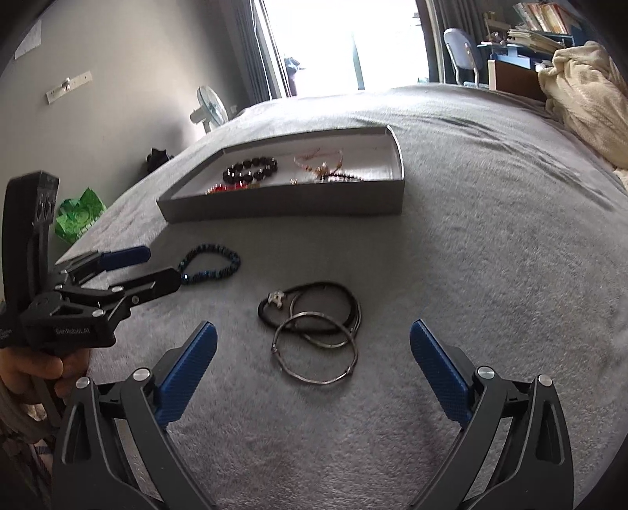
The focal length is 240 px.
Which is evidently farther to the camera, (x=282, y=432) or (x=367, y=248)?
(x=367, y=248)

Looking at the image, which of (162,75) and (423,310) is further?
(162,75)

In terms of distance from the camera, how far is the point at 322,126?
0.48 meters

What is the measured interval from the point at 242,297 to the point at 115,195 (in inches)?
62.12

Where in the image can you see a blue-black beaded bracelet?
(212, 263)

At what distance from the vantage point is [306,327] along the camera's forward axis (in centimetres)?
14.1

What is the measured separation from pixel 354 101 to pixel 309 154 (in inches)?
20.06

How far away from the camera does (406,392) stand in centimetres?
9.9

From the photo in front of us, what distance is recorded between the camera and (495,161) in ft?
0.82

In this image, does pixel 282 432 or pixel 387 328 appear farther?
pixel 387 328

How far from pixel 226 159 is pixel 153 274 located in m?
0.33

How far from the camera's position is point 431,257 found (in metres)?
0.16

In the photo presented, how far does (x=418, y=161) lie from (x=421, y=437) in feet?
0.97

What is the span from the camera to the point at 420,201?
0.688 feet

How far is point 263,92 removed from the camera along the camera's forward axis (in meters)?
2.06

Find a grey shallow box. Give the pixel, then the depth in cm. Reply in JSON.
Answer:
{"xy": [283, 204], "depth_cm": 22.3}

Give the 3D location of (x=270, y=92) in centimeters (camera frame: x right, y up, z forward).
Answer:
(-42.6, 172.5, 207.8)

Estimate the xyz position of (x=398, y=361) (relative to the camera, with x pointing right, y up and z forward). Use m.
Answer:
(0.046, -0.055, 0.113)

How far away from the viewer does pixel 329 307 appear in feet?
0.49
